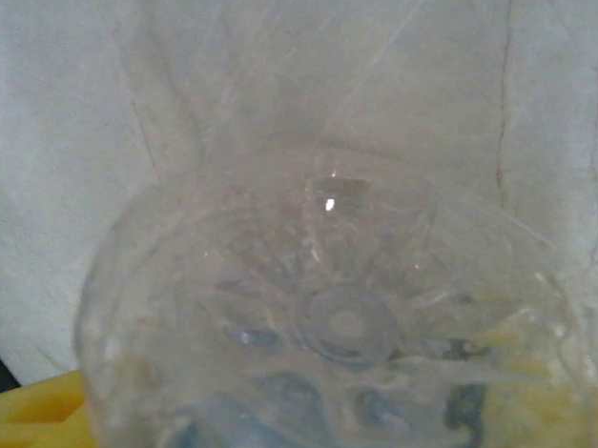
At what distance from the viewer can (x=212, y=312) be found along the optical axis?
3.46 inches

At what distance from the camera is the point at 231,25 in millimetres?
69

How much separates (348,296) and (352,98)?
4.1cm

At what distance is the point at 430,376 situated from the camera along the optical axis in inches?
3.13

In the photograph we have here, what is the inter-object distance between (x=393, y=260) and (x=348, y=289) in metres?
0.012

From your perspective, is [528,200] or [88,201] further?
[88,201]

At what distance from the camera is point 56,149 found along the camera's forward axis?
0.320 feet

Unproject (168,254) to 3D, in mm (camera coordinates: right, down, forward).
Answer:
(-34, 8, 96)

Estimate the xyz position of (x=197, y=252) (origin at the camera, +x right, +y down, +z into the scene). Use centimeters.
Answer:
(-2.5, 0.7, 9.1)

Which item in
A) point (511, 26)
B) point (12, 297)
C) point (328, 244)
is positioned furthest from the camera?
point (12, 297)

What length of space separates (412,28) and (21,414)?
0.302 ft

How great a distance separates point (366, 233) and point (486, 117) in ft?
0.100

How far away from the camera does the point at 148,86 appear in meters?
0.080

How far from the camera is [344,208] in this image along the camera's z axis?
3.04 inches

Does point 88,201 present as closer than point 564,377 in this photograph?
No

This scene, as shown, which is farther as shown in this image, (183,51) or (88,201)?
(88,201)

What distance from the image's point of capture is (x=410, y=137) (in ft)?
0.227

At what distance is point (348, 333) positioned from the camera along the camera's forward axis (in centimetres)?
8.3

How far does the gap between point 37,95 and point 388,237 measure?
0.091m

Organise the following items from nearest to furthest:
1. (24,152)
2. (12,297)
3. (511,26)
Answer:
1. (511,26)
2. (24,152)
3. (12,297)

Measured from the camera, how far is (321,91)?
0.070 metres

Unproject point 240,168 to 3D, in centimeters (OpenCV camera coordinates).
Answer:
(-1.3, -1.2, 8.2)

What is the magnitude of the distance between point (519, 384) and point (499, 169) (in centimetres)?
4.1
